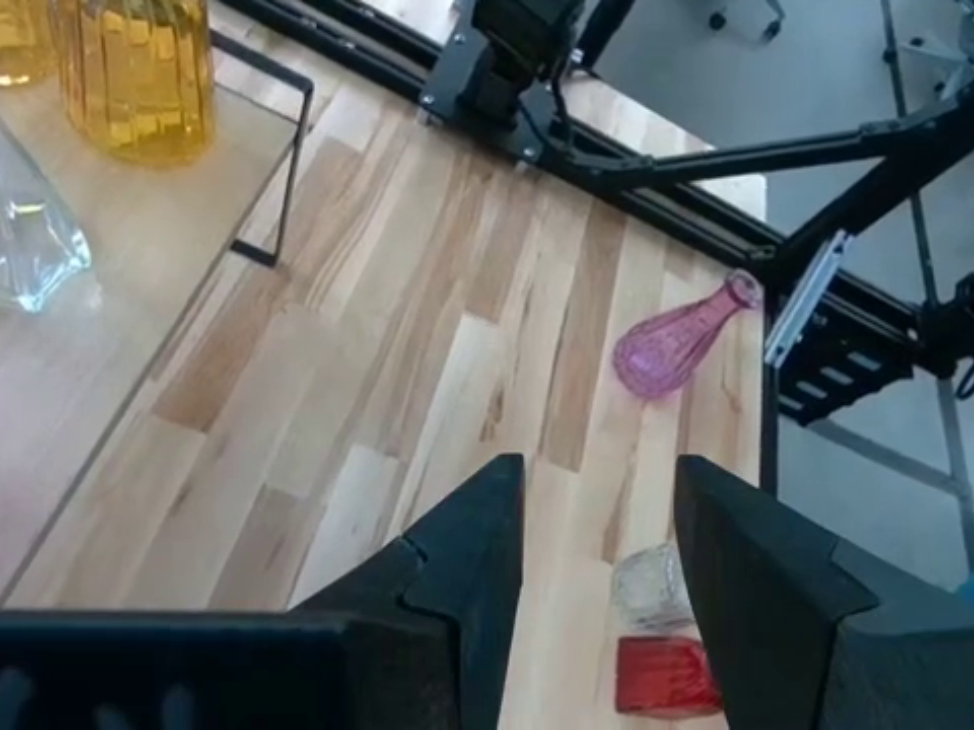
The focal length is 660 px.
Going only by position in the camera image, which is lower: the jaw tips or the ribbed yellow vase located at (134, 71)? the jaw tips
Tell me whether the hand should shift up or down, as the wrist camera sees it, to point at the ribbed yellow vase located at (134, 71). up
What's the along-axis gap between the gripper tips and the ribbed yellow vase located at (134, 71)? 227 millimetres
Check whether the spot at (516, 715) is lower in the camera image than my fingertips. yes
